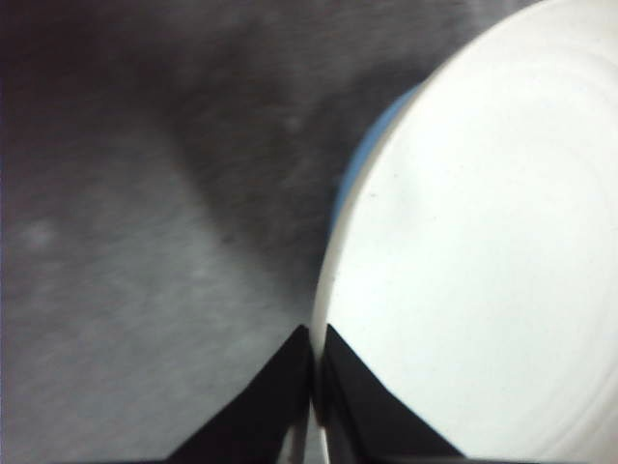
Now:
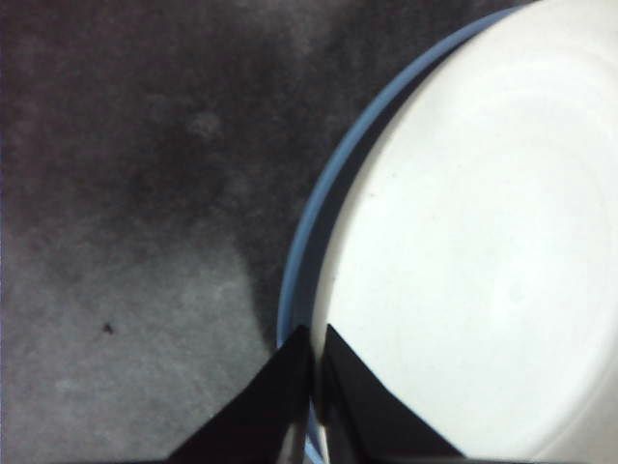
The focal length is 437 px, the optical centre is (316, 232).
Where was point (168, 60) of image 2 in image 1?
[279, 87]
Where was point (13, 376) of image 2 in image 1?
[176, 260]
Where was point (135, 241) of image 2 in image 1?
[252, 185]
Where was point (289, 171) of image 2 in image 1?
[336, 156]
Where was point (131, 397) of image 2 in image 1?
[238, 289]
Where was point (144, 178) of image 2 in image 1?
[260, 149]
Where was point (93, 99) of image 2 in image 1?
[241, 103]
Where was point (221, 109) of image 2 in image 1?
[302, 116]
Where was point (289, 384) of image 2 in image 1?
on the gripper
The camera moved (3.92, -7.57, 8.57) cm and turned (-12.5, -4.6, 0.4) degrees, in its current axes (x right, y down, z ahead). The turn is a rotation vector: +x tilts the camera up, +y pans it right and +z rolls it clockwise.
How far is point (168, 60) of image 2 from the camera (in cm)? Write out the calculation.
Match in image 1: (279, 87)
Lens distortion: small
Corrected for the turn = (279, 87) rotated by (12.5, 4.6, -0.4) degrees = (311, -28)
Parallax in x = 311 - 168 = 143 px
Pixels from centre = 311 - 316 = -5 px
Depth = (focal length * move right - pixels from centre * move ahead) / parallax = (437 * 3.92 - (-5) * 8.57) / 143 = (1713.04 - (-42.85)) / 143 = 1755.89 / 143 = 12.3 cm
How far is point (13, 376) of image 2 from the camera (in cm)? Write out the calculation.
Match in image 1: (176, 260)
Lens distortion: small
Corrected for the turn = (176, 260) rotated by (12.5, 4.6, -0.4) degrees = (213, 165)
Parallax in y = 165 - 376 = -211 px
Pixels from centre = 165 - 232 = -67 px
Depth = (focal length * move down - pixels from centre * move ahead) / parallax = (437 * (-7.57) - (-67) * 8.57) / (-211) = (-3308.09 - (-574.19)) / (-211) = -2733.9 / (-211) = 13.0 cm
